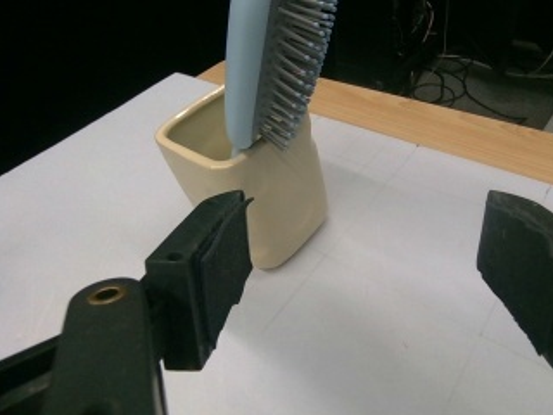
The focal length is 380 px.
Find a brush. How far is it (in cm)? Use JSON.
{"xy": [280, 30], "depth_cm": 15.5}
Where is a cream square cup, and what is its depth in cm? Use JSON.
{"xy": [277, 177], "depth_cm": 23.1}
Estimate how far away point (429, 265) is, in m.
0.269
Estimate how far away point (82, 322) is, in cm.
6.1
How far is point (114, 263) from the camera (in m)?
0.311
